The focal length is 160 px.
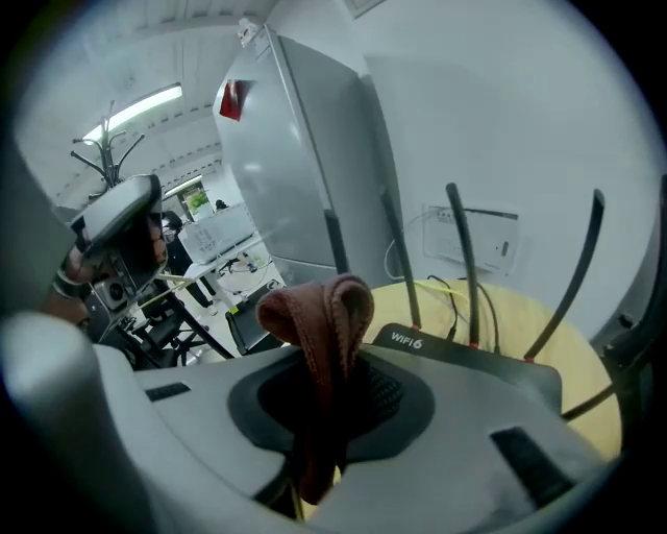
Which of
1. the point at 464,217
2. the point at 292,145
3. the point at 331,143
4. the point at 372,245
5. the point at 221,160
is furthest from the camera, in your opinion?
the point at 221,160

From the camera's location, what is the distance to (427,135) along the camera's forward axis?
352 mm

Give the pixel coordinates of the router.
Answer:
[473,363]

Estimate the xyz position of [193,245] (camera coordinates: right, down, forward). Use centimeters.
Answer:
(-84.0, -10.7, 72.5)

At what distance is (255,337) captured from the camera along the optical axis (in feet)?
1.95

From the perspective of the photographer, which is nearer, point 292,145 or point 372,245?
point 292,145

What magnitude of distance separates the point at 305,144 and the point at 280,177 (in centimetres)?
14.5

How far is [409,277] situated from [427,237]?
47.1cm

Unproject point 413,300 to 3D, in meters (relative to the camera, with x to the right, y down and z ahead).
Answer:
(0.096, 0.047, 0.183)

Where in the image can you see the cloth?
(320, 333)

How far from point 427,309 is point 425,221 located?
15.26 inches

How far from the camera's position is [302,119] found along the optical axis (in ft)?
1.05

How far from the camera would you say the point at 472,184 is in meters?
0.34

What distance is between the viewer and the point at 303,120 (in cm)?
32.3

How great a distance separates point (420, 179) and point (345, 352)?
1.876 feet

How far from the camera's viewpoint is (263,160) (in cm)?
44.2

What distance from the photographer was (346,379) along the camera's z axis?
80 millimetres

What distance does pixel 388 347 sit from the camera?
0.17m

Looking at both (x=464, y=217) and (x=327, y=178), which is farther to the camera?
(x=327, y=178)
